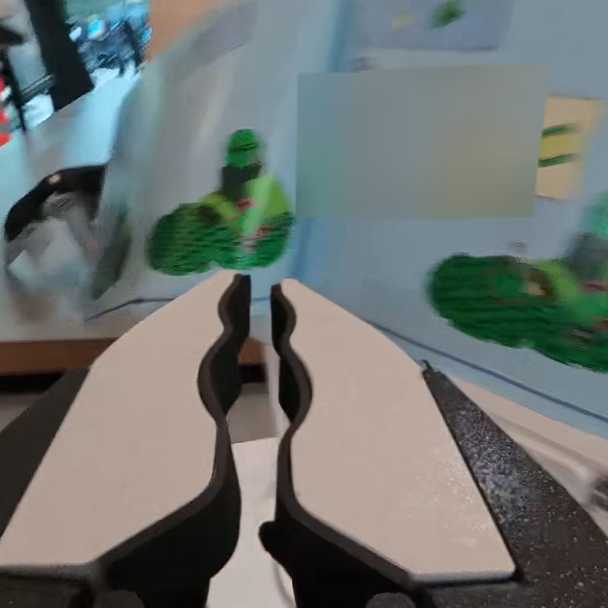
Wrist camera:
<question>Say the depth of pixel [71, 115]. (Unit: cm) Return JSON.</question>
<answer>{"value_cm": 143.1}</answer>
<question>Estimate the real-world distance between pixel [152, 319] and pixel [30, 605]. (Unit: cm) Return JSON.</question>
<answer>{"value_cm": 5.8}</answer>
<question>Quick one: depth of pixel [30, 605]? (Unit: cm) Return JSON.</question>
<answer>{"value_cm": 5.5}</answer>
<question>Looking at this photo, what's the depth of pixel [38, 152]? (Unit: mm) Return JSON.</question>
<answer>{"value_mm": 1000}</answer>
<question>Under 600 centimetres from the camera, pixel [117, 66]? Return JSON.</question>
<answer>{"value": true}</answer>
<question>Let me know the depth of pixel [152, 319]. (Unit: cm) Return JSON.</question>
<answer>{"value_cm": 10.5}</answer>
